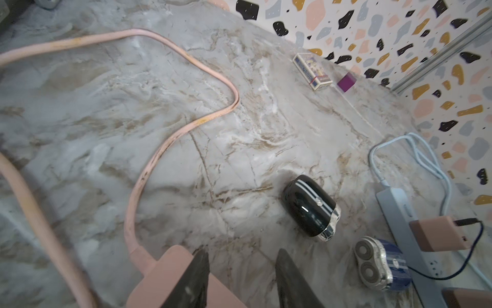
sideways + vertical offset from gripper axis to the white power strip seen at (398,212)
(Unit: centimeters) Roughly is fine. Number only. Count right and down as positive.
[+25, +11]
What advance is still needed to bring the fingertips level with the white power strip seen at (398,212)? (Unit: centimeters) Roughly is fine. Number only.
15
